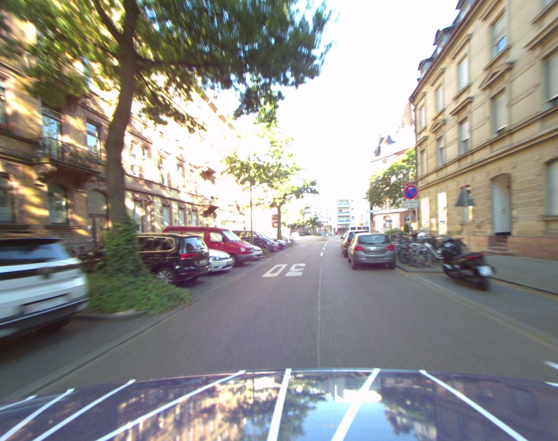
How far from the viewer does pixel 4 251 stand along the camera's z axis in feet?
11.1

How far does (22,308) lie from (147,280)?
3.38 metres

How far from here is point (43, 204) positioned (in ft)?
38.0

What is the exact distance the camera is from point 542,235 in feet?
31.1

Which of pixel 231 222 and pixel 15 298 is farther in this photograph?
pixel 231 222

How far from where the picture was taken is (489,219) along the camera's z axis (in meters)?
12.5

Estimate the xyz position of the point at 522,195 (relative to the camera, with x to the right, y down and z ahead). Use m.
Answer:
(10.13, -1.00, 10.48)

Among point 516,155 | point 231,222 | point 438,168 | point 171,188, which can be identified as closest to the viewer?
point 516,155

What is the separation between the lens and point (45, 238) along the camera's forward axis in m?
11.4

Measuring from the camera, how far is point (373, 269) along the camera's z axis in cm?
1111

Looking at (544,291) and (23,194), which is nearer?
(544,291)

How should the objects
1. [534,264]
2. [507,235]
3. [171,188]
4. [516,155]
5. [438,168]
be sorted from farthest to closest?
1. [171,188]
2. [438,168]
3. [507,235]
4. [516,155]
5. [534,264]

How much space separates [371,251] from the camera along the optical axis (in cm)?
980

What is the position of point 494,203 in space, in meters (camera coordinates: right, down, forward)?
(10.54, -0.81, 12.40)

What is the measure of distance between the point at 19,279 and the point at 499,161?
639 inches

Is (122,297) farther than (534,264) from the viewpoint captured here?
No

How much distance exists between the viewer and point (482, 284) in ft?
18.6

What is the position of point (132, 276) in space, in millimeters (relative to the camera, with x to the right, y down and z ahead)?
(-3358, 1312, 6039)

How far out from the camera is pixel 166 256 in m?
7.64

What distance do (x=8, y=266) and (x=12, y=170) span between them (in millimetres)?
10183

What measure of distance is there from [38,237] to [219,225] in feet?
64.2

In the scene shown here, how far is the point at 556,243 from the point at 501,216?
393 cm

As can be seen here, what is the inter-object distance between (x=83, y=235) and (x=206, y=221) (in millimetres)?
14775
